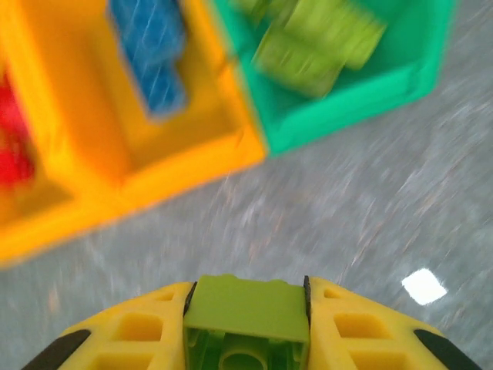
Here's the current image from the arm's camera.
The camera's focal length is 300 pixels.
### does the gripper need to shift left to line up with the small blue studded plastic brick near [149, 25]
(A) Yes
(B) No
(A)

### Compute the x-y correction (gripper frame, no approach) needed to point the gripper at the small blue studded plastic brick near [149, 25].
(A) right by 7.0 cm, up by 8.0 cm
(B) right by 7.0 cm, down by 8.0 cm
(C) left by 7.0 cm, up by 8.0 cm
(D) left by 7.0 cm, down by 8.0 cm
(C)

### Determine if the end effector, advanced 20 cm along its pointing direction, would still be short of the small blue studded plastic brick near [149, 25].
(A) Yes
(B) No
(B)

